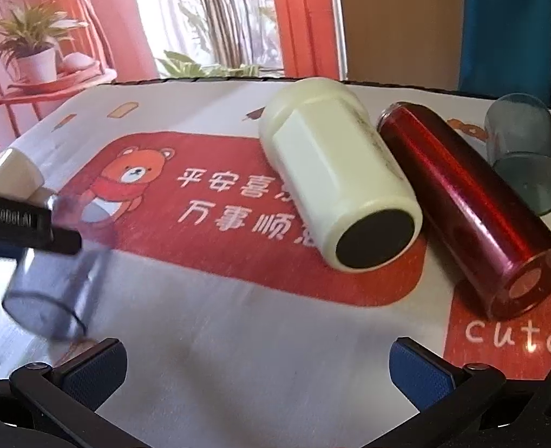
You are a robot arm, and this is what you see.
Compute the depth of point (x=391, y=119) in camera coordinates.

About 319 millimetres

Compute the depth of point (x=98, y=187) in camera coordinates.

About 403 millimetres

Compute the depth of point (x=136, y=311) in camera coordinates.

About 274 millimetres

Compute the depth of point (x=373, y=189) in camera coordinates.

About 230 millimetres

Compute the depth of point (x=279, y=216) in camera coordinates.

About 325 millimetres

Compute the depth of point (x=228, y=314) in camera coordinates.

About 262 millimetres

